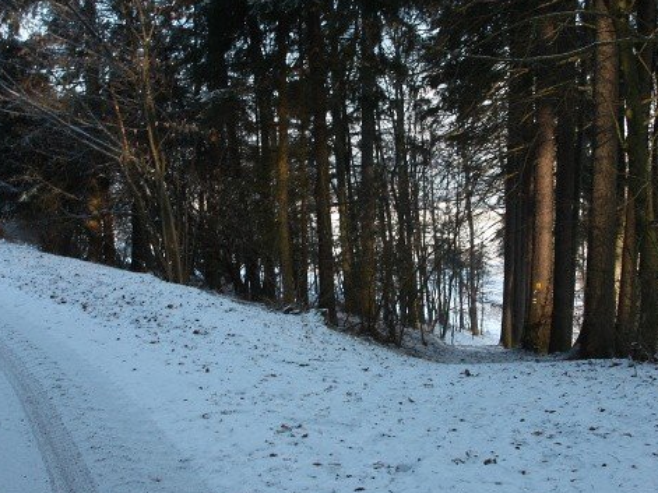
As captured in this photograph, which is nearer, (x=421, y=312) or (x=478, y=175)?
(x=478, y=175)

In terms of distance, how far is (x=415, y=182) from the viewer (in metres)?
20.1

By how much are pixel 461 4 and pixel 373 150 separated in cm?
703

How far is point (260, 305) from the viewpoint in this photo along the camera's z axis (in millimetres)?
15694

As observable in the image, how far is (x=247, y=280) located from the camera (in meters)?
21.0

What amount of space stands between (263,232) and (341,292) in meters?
3.84

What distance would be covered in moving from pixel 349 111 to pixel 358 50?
235 centimetres

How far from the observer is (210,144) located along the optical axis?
18.6 m

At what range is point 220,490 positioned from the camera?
16.3 ft

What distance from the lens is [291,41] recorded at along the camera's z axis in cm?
1581

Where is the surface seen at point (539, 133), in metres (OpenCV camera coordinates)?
(3.99, -2.12, 12.96)

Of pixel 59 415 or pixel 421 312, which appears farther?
pixel 421 312

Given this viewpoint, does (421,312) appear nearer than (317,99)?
No

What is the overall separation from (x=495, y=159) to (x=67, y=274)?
9965 millimetres

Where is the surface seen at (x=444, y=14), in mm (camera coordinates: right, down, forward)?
(1967, -3916, 11740)

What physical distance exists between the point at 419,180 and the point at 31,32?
37.7ft

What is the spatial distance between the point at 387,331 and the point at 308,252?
3936 millimetres

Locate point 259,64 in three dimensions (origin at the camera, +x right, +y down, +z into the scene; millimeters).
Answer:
(-1610, -4155, 15827)

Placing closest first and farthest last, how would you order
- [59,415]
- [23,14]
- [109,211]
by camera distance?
[59,415]
[23,14]
[109,211]

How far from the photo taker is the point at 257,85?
15.9 m

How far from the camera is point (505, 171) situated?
14937 millimetres

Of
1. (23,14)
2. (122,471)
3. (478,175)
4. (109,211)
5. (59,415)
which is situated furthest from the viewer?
(109,211)

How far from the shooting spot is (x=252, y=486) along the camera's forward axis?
5.10 m
